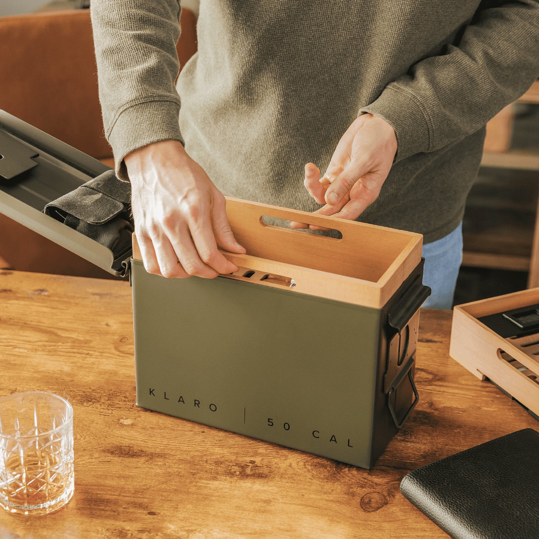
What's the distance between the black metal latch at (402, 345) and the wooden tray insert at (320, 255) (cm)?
Somewhere around 14.2 centimetres.
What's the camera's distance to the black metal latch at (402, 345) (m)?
Approximately 0.982 metres.
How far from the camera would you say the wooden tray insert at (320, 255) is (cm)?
Depth: 104.5 centimetres.
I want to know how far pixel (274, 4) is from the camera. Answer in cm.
The camera is 115.2 centimetres from pixel (274, 4).
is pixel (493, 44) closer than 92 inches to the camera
yes
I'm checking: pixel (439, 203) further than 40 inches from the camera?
yes
